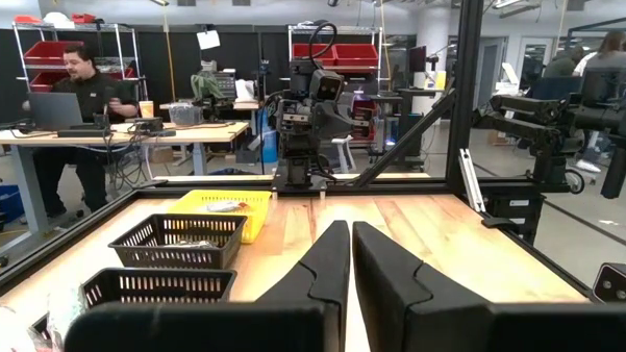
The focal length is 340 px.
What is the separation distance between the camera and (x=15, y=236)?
8.017ft

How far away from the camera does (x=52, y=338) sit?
259mm

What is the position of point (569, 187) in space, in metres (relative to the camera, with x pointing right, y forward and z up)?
(0.596, 0.763, -0.028)

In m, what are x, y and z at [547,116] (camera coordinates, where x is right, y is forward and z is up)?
(0.530, 0.745, 0.135)

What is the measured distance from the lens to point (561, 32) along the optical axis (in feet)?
13.158

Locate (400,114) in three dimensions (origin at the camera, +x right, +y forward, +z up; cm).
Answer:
(94.4, 361.8, 66.6)

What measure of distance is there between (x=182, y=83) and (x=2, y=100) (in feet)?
5.417

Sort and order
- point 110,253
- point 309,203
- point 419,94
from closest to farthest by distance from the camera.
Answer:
point 110,253
point 309,203
point 419,94

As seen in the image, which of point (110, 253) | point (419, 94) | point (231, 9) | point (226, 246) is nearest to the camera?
point (226, 246)

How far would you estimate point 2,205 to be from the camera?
101.22 inches

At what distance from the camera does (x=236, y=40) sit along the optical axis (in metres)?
3.704

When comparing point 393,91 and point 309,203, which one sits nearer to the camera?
point 309,203

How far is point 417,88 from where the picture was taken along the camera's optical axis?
11.683 ft

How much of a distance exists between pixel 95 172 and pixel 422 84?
124.06 inches

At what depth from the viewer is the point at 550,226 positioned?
2.449 m

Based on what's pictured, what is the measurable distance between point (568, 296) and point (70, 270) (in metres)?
0.662

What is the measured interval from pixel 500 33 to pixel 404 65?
1262mm

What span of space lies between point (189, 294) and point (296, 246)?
19.9cm

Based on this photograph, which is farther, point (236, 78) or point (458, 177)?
point (236, 78)

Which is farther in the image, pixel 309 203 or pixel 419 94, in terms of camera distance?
pixel 419 94

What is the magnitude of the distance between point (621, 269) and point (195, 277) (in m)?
0.475

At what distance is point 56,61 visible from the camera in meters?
3.100

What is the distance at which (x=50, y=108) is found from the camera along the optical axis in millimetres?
2199
